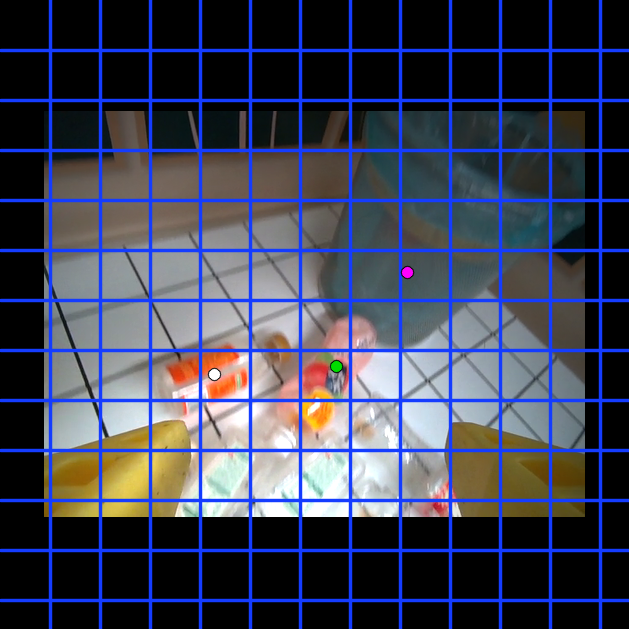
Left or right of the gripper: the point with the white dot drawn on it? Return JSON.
{"result": "left"}

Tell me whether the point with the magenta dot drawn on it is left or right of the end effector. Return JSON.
{"result": "right"}

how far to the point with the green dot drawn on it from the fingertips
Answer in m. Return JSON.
{"result_m": 0.312}

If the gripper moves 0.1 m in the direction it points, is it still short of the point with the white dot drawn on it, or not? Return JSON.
{"result": true}

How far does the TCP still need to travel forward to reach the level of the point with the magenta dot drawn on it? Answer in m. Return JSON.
{"result_m": 0.296}

